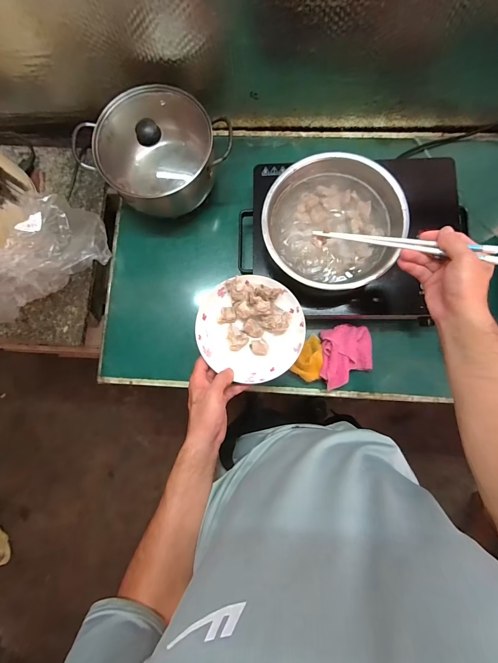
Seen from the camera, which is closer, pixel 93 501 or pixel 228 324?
pixel 228 324

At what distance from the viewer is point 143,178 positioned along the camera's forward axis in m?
0.70

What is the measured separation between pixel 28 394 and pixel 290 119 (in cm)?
172.0

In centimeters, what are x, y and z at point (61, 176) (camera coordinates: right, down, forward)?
(-45.8, -37.9, 73.1)

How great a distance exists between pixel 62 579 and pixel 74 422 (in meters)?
0.76

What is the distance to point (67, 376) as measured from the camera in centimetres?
153.3

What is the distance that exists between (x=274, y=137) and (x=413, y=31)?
29.4cm

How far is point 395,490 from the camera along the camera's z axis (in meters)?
0.30

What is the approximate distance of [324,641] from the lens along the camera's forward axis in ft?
0.57

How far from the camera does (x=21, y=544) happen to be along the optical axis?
4.816 ft

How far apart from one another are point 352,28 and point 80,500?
1.98m

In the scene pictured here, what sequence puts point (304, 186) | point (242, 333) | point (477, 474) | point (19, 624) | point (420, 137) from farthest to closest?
point (19, 624), point (420, 137), point (304, 186), point (242, 333), point (477, 474)

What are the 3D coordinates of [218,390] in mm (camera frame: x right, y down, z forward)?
(-44, 84, 428)

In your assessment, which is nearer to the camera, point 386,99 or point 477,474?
point 477,474

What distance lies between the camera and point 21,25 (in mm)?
520

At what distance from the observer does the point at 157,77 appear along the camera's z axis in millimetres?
610

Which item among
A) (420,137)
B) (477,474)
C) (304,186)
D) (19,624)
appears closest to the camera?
(477,474)

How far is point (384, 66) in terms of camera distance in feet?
1.81

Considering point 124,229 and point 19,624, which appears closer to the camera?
point 124,229

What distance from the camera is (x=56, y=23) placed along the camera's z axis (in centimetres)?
51.5

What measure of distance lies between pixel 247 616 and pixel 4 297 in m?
0.76

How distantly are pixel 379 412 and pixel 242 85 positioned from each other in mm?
1360

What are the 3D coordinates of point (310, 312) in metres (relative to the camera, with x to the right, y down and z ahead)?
(0.115, -0.036, 0.565)
